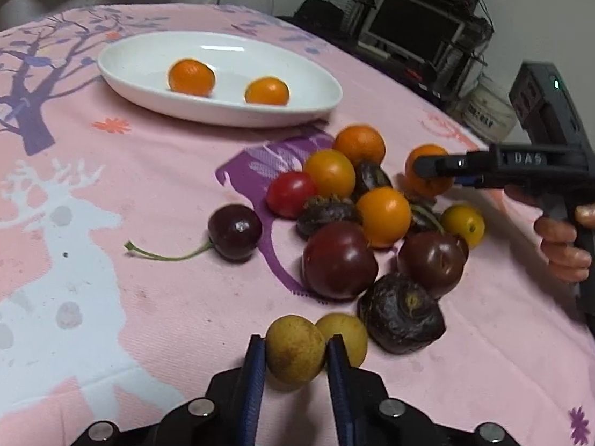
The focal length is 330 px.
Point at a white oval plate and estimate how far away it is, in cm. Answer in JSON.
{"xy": [133, 65], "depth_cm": 27.8}
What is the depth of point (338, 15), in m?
1.080
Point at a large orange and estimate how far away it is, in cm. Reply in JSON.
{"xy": [333, 174], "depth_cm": 20.9}
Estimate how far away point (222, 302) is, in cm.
15.5
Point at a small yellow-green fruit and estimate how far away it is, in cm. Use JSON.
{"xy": [331, 324], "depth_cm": 14.3}
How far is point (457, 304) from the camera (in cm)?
20.2
